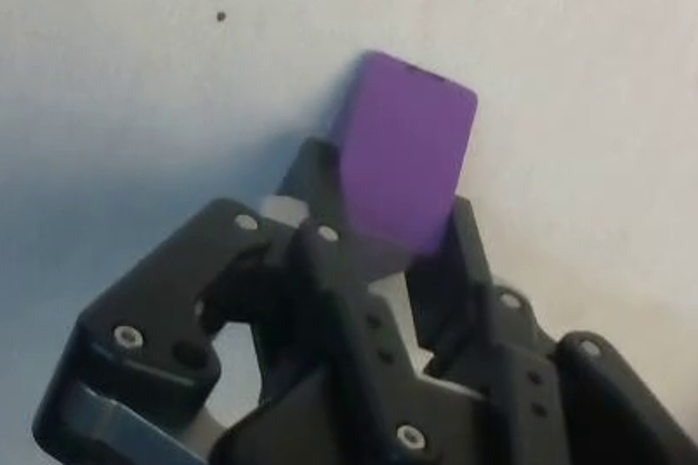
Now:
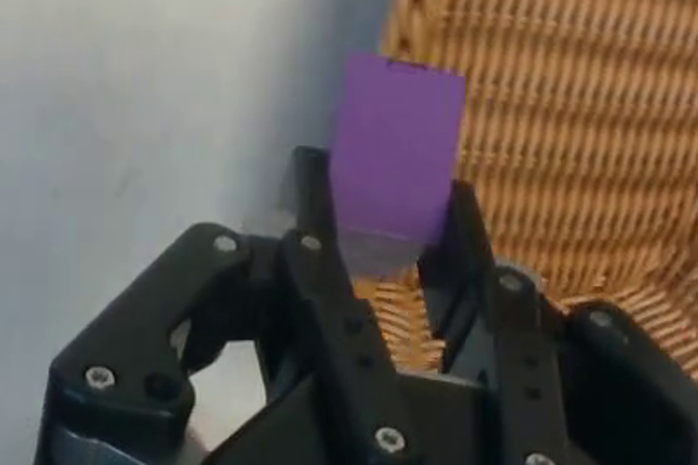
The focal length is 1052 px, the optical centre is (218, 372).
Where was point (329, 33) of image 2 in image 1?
out of view
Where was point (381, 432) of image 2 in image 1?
moved
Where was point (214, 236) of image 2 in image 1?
moved
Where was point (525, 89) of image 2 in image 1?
out of view
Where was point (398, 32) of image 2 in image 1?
out of view
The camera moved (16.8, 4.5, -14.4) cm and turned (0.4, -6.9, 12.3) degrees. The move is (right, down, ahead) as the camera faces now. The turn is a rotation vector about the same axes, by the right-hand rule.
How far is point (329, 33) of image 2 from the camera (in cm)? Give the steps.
Same point in image 1: out of view, so can't triangulate
Estimated depth ~ 39.2 cm
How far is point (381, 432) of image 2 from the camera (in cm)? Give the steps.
Same point in image 1: it moved, so can't triangulate
Estimated depth ~ 13.8 cm
